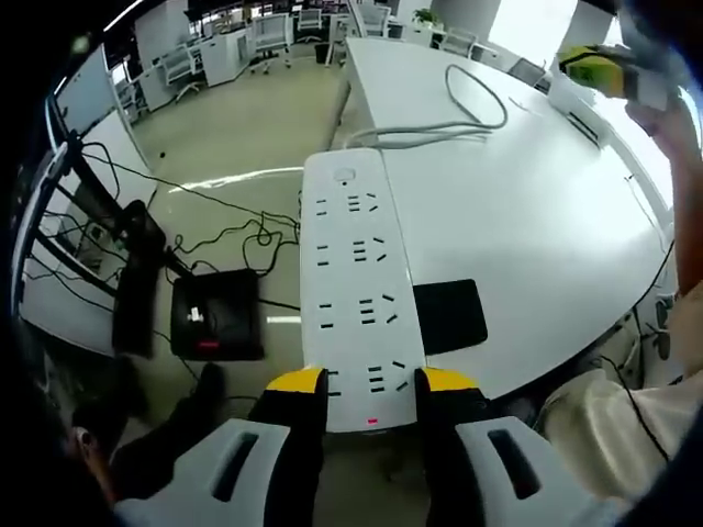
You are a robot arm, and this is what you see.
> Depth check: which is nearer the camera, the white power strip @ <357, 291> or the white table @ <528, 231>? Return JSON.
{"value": "white power strip"}
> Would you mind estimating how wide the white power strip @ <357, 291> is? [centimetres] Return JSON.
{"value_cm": 7.2}
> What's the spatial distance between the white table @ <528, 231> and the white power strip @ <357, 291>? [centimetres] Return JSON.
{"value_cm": 19.9}
